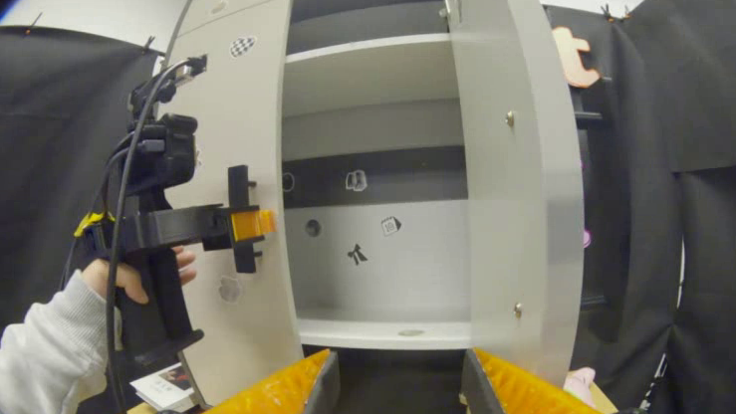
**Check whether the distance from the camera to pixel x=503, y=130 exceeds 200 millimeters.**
Nope.

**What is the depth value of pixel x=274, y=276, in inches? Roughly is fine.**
Approx. 10 inches.

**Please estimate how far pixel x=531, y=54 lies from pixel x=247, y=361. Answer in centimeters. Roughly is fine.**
Approx. 33 centimeters.

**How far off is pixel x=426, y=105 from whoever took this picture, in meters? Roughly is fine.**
Approx. 0.47 meters.

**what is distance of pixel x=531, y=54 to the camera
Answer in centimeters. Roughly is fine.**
Approx. 8 centimeters.

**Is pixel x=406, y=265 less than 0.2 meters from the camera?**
Nope.

